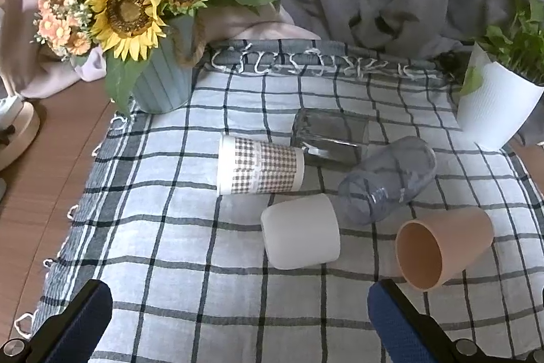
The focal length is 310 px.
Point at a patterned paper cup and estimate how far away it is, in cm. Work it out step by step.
Location: (250, 165)
Opposite edges: (218, 164), (303, 170)
Size in pixels = √((303 - 218)² + (170 - 164)²) = 85 px
Real size ≈ 9.5 cm
Depth = focal length · real size / size in pixels = 310 · 9.5 / 85 = 34.6 cm
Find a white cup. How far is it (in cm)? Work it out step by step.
Location: (300, 230)
Opposite edges: (264, 240), (338, 225)
Size in pixels = √((338 - 264)² + (240 - 225)²) = 76 px
Real size ≈ 6.9 cm
Depth = focal length · real size / size in pixels = 310 · 6.9 / 76 = 28.1 cm
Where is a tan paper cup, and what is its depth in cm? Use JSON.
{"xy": [456, 243], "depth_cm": 24.5}
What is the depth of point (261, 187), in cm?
34.6
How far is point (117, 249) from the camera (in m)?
0.336
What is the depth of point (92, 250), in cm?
33.5
